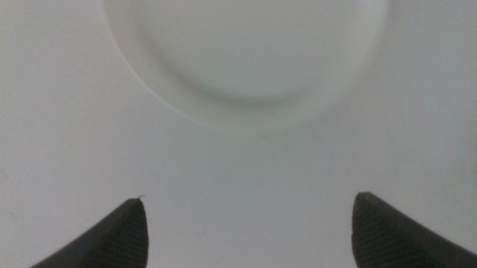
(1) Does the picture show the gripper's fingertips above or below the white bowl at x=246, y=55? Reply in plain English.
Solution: In the picture, the gripper's fingertips are below the white bowl at x=246, y=55.
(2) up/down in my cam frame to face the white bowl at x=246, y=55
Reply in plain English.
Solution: To point right at the white bowl, the image-frame shift for the gripper is up.
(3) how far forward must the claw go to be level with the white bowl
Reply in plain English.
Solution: The forward offset of the white bowl from the gripper's fingertips along the gripper's pointing direction is 15 cm.
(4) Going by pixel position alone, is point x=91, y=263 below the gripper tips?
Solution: Yes.
